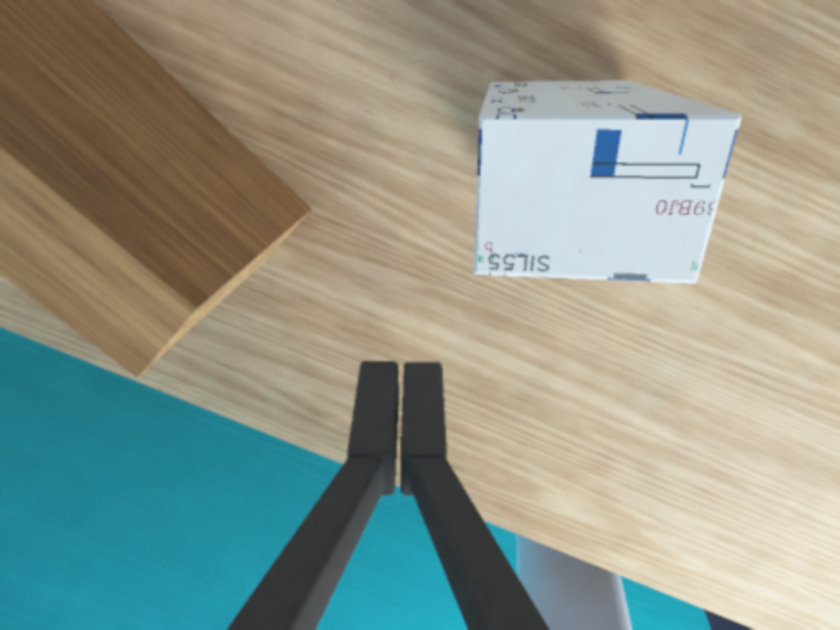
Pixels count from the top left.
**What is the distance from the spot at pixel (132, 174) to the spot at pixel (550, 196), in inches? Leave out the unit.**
5.2

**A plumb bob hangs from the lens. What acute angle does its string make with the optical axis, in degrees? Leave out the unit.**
30

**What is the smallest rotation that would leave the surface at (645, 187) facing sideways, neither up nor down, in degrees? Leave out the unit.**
90

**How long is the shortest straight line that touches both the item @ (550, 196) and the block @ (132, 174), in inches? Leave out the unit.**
3.3

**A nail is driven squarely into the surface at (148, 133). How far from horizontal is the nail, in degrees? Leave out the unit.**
0

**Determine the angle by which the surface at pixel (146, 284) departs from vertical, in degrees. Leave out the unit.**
90

